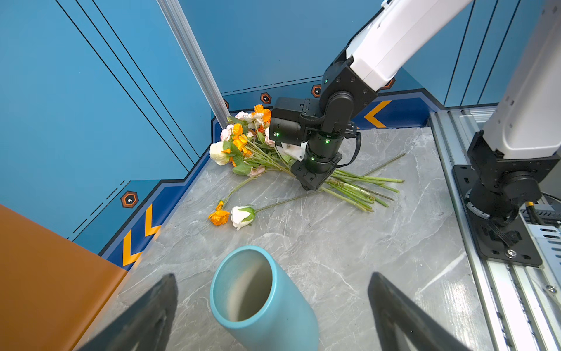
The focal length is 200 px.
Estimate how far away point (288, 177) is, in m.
0.58
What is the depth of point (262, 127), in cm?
66.6
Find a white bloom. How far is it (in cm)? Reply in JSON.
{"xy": [219, 156], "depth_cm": 62.2}
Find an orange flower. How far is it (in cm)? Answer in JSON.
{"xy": [219, 217], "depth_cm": 51.3}
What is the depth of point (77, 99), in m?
0.44
